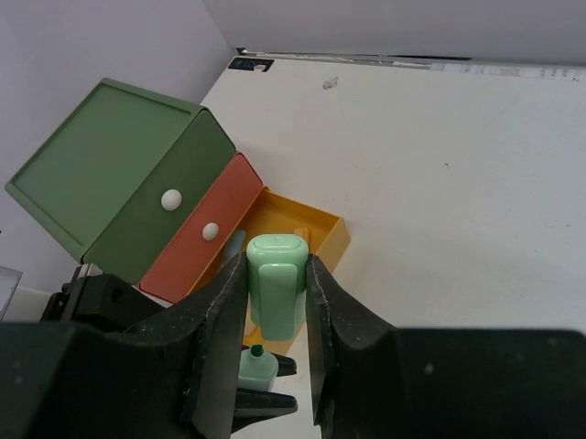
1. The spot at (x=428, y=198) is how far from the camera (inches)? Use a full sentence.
The spot at (x=428, y=198) lies at roughly 18.2 in from the camera.
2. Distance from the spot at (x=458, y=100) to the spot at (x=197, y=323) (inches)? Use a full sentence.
The spot at (x=197, y=323) and the spot at (x=458, y=100) sit about 21.6 in from each other.
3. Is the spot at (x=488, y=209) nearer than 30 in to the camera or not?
yep
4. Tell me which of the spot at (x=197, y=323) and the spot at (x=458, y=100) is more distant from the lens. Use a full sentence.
Comparing how far the spot at (x=197, y=323) and the spot at (x=458, y=100) are from the camera, the farther is the spot at (x=458, y=100).
